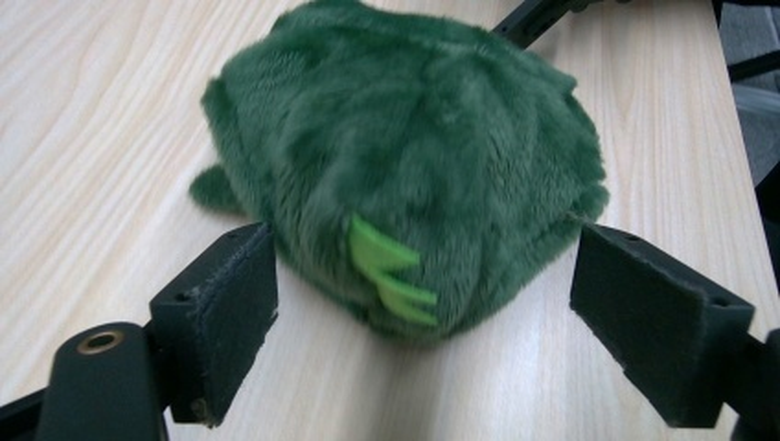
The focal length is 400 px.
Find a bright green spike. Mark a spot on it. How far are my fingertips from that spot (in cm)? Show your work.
Where the fingertips would meet: at (424, 247), depth ≈ 11.4 cm
Bright green spike: at (383, 256), depth ≈ 11.6 cm
Forward = object depth - fingertip depth = 11.6 - 11.4 = 0.2 cm
Right of the fingertips ≈ -1.2 cm
Down from the fingertips ≈ 0.3 cm
Distance = √(forward² + right² + down²) = √(0.2² + (-1.2)² + 0.3²) = 1.3 cm
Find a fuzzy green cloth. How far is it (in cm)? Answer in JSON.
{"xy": [405, 133], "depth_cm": 11.9}
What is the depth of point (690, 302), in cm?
6.7
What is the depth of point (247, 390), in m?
0.148
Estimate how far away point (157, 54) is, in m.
0.226
